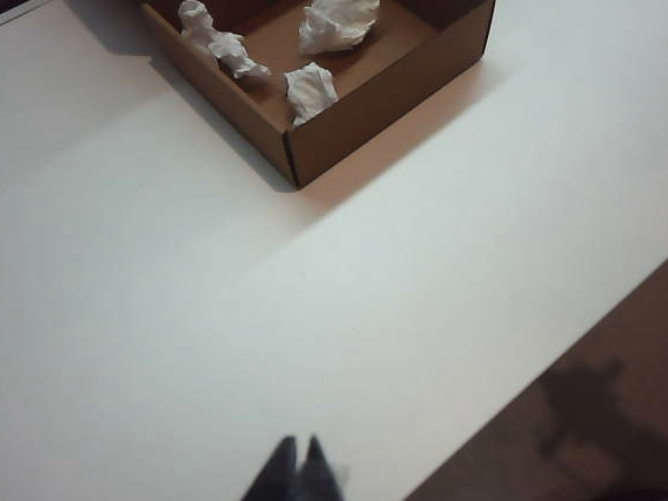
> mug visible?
No.
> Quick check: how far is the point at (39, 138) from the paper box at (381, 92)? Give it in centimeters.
Approximately 27.9cm.
